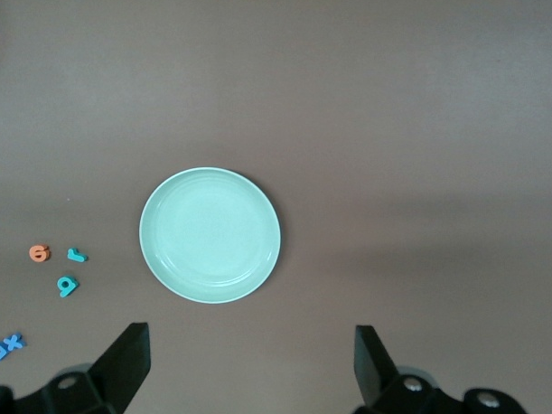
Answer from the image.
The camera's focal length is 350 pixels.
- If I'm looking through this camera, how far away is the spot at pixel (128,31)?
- 0.462 m.
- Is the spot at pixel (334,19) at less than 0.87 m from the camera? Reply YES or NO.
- YES.
